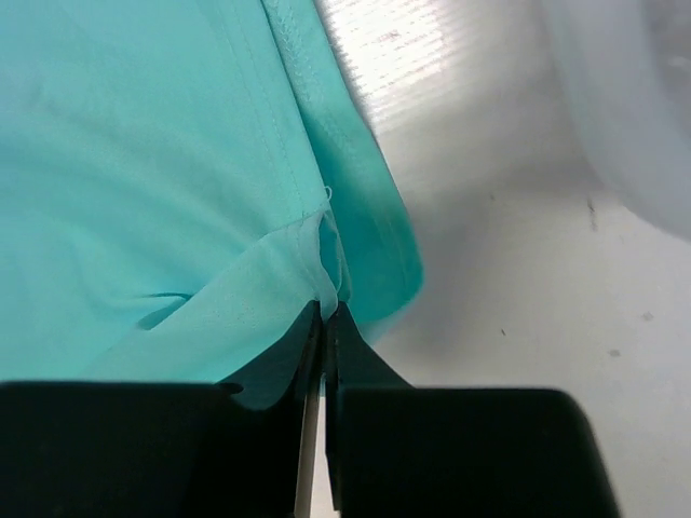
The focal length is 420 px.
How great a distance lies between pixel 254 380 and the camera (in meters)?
0.080

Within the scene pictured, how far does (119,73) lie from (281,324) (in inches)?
5.19

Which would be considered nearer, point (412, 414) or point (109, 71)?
point (412, 414)

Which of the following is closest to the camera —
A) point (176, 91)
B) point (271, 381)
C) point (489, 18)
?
point (271, 381)

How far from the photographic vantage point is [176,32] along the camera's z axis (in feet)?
0.573

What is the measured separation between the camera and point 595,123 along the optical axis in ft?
0.536

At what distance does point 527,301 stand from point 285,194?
120 millimetres

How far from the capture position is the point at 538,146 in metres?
0.170

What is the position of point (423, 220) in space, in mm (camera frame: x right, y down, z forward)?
(35, -20, 188)

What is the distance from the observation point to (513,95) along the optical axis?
16.5 cm

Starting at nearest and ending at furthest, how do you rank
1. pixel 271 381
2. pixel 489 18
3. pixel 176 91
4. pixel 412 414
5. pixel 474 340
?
pixel 412 414 → pixel 271 381 → pixel 489 18 → pixel 176 91 → pixel 474 340

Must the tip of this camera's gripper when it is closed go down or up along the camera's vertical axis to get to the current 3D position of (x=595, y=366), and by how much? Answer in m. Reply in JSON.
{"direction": "down", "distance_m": 0.031}

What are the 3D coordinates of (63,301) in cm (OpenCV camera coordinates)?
(-16.1, 2.1, 23.9)

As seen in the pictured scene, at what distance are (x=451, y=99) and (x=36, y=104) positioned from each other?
0.623 feet

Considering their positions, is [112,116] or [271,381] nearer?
[271,381]

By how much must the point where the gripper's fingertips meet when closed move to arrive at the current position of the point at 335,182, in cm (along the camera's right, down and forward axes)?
(0.2, -5.3, 3.6)

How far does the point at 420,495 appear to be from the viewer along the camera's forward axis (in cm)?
2.9

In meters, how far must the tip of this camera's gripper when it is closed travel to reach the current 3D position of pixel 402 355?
0.079

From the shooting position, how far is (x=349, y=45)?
16.8 centimetres

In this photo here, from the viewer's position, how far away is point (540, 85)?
0.532ft

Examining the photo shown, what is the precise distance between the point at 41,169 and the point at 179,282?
0.088 metres

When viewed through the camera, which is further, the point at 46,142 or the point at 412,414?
the point at 46,142

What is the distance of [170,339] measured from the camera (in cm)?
21.7

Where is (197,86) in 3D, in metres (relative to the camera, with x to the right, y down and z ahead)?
(-0.064, -0.077, 0.181)

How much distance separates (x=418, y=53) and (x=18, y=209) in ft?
0.714

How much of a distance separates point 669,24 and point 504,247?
9.7 centimetres

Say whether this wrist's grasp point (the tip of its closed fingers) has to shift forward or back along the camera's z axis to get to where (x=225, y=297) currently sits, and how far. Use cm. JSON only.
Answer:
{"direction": "forward", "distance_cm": 4.8}
